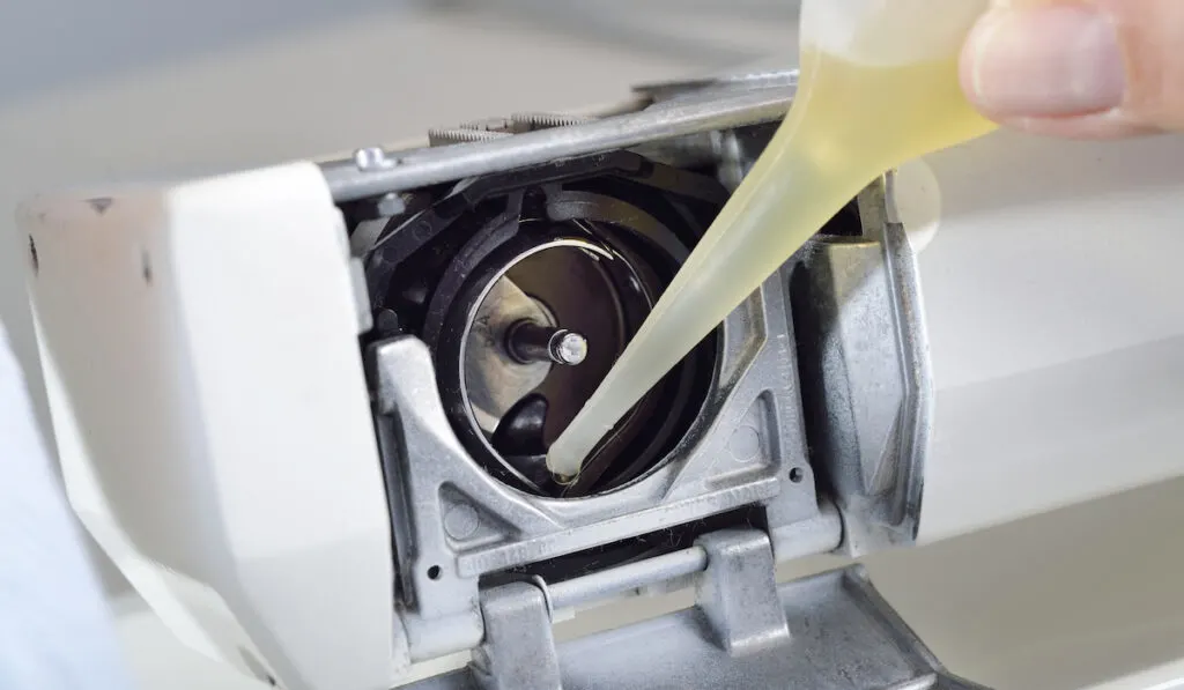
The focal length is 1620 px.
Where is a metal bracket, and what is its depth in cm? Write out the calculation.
Pixel: (741, 592)
Endpoints: (727, 531), (754, 651)
Size in pixels = √((754 − 727)² + (651 − 531)²) = 123 px
Actual size ≈ 1.6 cm
Distance = focal length × actual size ÷ size in pixels = 1620 × 1.6 ÷ 123 = 21.1 cm
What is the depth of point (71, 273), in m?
0.185
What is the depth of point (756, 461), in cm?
20.9
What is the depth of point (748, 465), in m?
0.209
